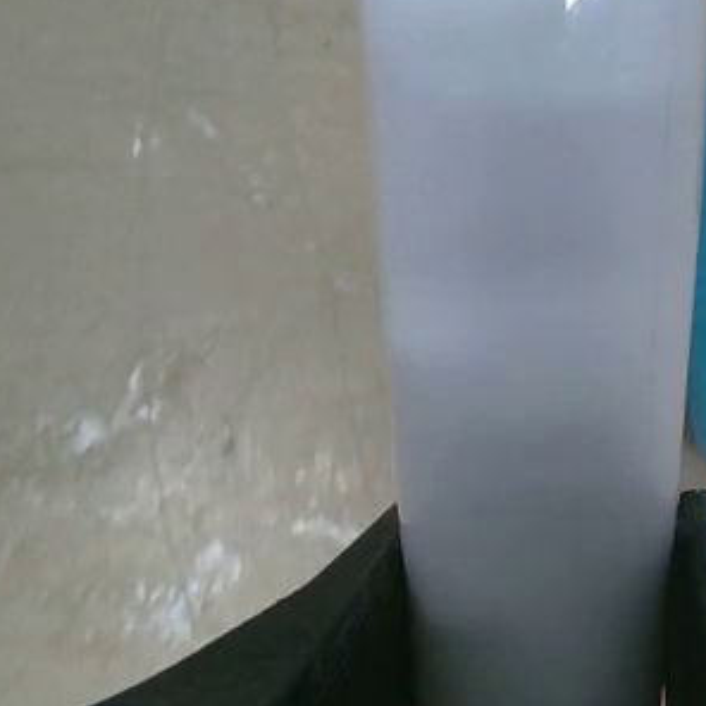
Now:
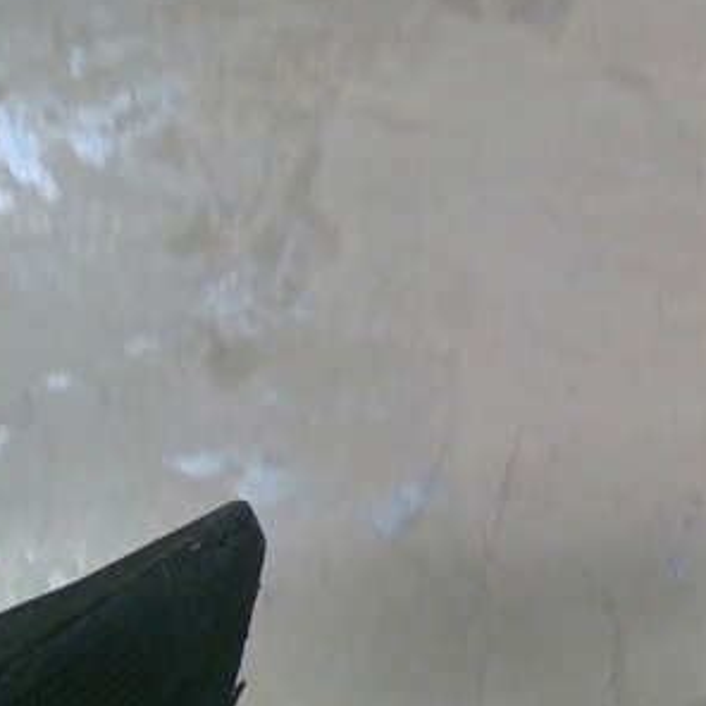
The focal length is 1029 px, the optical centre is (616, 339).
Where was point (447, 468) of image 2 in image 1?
out of view
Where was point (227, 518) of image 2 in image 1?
on the gripper
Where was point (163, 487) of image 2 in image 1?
out of view
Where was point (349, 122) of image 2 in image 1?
out of view
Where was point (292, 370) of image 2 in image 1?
out of view
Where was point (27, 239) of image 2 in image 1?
out of view
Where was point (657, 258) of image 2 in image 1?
out of view
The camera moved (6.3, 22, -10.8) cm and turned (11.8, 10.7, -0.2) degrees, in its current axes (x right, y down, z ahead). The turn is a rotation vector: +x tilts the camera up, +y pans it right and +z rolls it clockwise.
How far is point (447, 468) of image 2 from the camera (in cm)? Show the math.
In image 1: out of view, so can't triangulate
Depth ~ 30.2 cm
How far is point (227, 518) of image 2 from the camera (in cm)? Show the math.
In image 1: it moves with the camera, so can't triangulate
Depth ~ 13.2 cm
